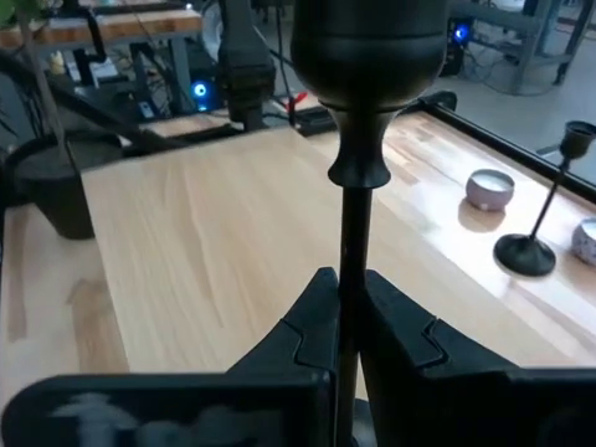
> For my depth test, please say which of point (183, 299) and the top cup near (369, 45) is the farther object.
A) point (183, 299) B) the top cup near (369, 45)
A
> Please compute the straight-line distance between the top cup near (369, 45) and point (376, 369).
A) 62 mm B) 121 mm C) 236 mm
A
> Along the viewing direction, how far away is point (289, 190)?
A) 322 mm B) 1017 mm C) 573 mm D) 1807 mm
A
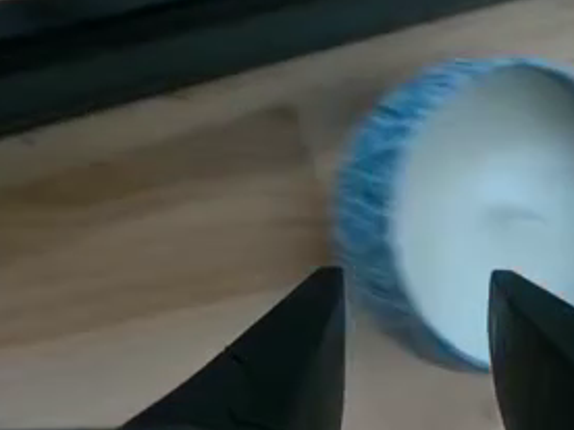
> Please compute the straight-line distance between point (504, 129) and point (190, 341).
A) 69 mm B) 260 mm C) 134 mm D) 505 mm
A
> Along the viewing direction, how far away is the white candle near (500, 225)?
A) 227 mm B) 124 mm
B
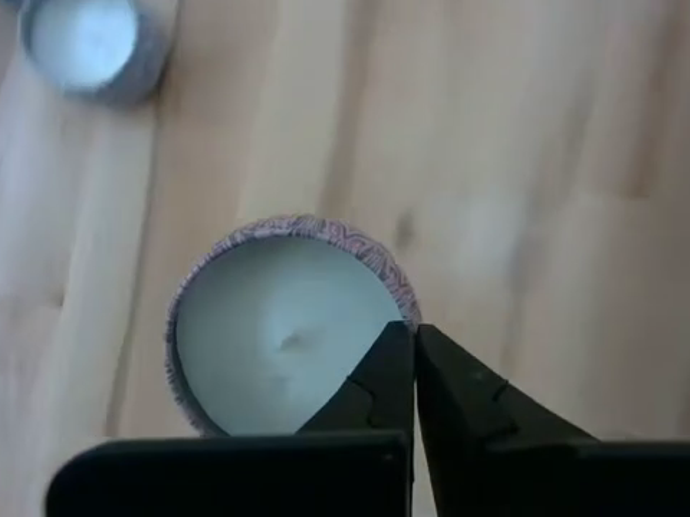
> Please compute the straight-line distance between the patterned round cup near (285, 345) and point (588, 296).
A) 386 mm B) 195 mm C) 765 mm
B
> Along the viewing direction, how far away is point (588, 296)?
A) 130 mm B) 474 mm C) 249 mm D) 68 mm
C
